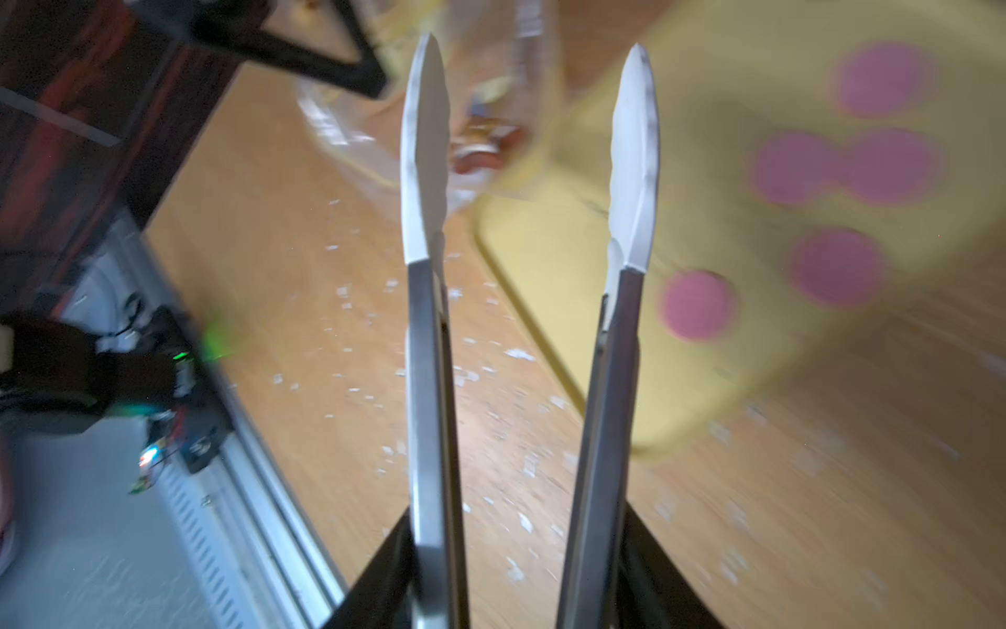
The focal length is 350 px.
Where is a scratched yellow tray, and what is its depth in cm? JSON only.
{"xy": [745, 60], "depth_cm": 23.8}
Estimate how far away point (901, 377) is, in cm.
18.6
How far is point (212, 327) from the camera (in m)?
0.40
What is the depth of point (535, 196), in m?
0.28
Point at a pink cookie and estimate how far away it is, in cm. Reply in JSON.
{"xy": [700, 302], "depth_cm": 22.4}
